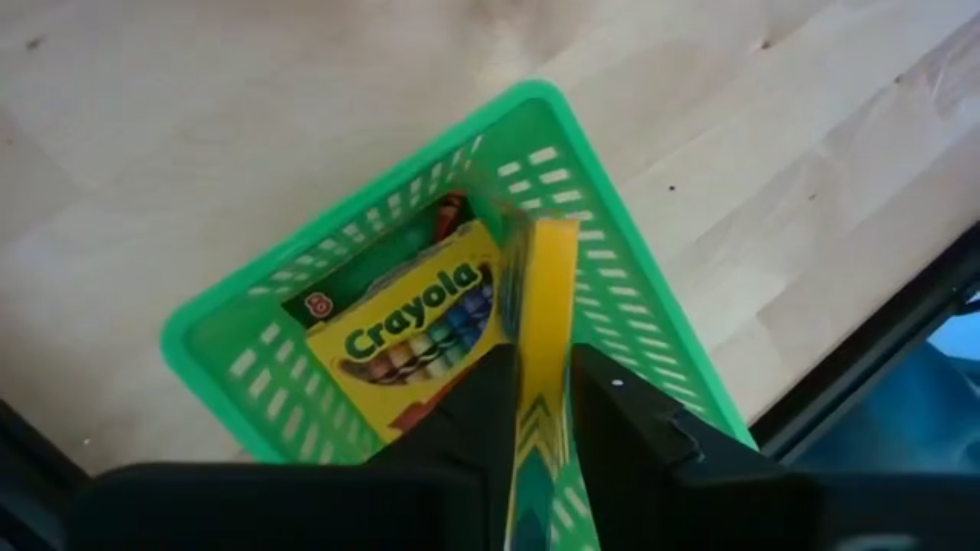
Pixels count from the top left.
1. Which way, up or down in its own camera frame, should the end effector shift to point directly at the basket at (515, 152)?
Up.
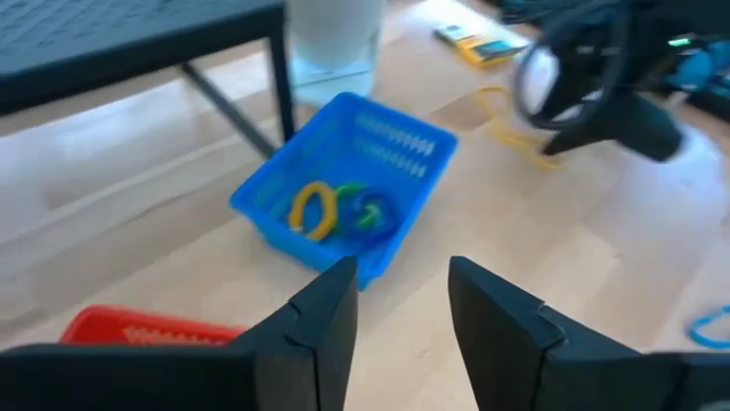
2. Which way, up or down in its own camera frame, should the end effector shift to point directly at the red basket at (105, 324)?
Down.
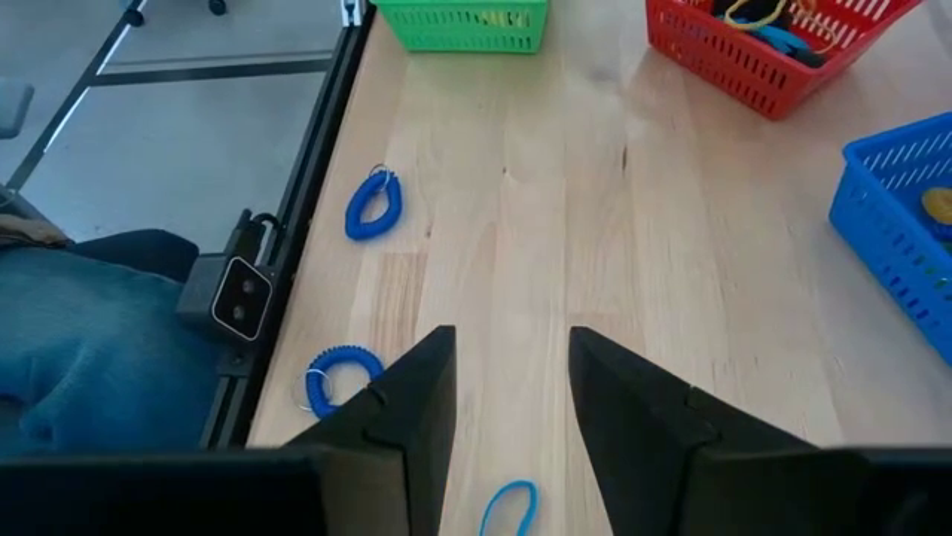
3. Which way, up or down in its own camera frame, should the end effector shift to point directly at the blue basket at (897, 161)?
Up.
